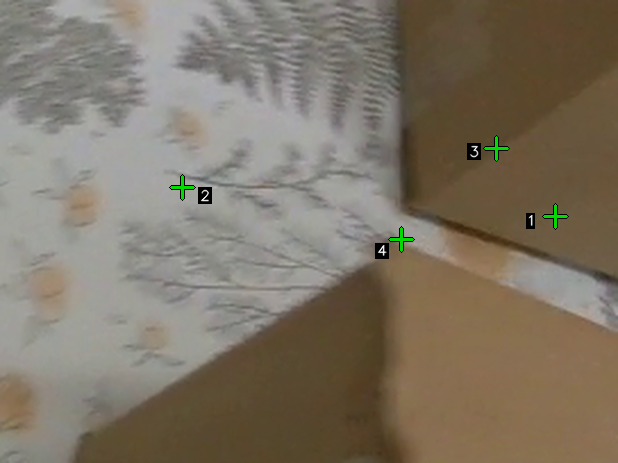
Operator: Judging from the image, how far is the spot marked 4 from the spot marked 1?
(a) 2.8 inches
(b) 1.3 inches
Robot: a
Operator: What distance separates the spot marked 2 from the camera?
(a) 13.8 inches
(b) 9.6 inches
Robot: a
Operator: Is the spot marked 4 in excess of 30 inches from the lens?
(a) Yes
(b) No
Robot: b
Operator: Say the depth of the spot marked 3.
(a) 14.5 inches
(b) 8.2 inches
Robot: a
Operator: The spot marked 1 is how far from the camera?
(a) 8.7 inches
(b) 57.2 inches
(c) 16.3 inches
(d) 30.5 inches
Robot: c
